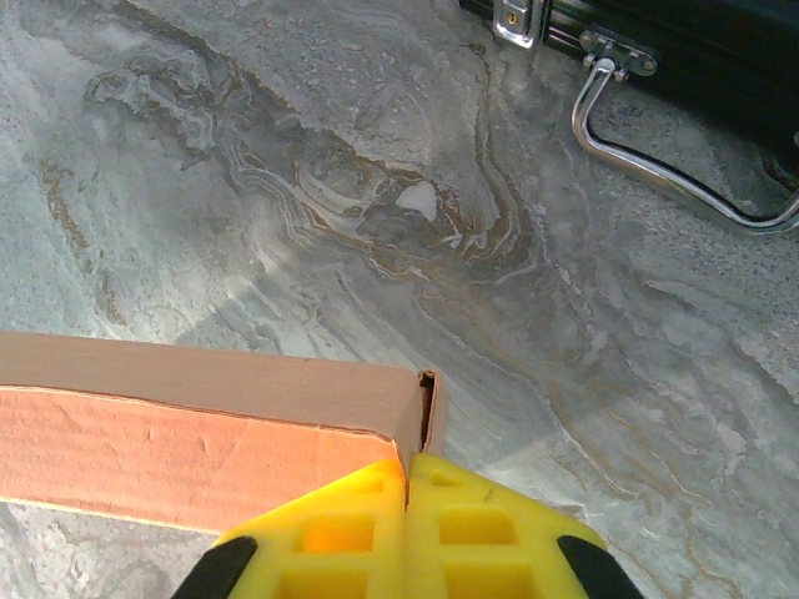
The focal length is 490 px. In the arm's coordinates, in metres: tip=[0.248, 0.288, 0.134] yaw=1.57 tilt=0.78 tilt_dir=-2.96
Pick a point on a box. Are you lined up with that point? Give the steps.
Box: pixel (187, 437)
Going straight down, the gripper lands at: (457, 472)
Offset right in the image: about -0.047 m
Offset up in the image: about 0.010 m
Image right, in the arm's axes = (cos(yaw), sin(yaw)) = (cos(1.57), sin(1.57)) = (0.001, 1.000)
Image up, in the arm's axes = (-sin(yaw), cos(yaw)) = (-1.000, 0.001)
Move = offset right * image right + offset up * image up = -0.047 * (0.001, 1.000) + 0.010 * (-1.000, 0.001) = (-0.010, -0.047) m
New position = tip + move = (0.248, 0.288) + (-0.010, -0.047) = (0.238, 0.241) m
Length of the move = sqrt((-0.010)^2 + (-0.047)^2) = 0.048 m
Lined up (within 0.02 m)? 0.048 >= 0.02, so no
